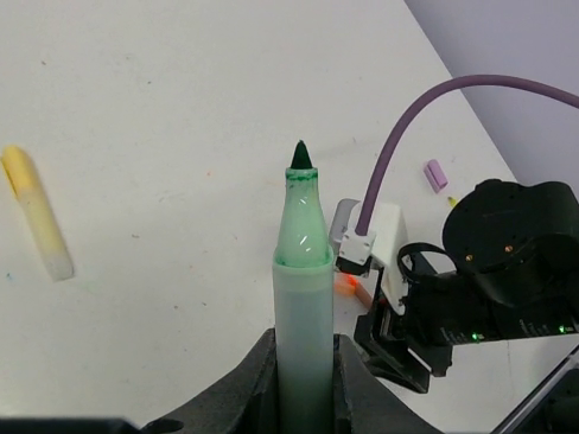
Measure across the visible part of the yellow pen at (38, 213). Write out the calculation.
Real size ≈ 11.8 cm
Opposite edges: (10, 145), (65, 278)
Size in the image = sqrt((65 - 10)^2 + (278 - 145)^2) = 144 px
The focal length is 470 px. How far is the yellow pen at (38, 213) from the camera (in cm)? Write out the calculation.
Depth = focal length * real size / size in the image = 470 * 11.8 / 144 = 38.5 cm
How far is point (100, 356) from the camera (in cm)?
37.4
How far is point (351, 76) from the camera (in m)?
0.656
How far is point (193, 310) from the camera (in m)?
0.425
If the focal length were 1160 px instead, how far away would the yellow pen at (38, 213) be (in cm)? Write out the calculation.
Depth = focal length * real size / size in the image = 1160 * 11.8 / 144 = 95.1 cm
